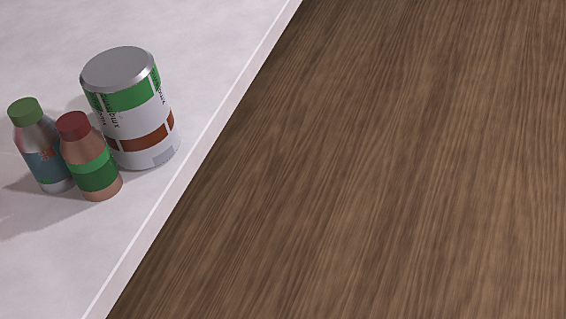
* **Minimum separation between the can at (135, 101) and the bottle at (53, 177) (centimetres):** 3.6 centimeters
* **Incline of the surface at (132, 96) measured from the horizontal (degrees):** 90°
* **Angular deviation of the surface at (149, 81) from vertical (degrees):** 0°
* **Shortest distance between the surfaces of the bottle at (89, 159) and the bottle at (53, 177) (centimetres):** 0.9 centimeters
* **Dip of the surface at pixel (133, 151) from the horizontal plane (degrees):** 90°
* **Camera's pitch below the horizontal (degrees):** 43°
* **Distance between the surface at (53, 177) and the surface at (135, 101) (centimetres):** 12.3 centimeters
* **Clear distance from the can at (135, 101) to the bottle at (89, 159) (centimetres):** 0.7 centimeters
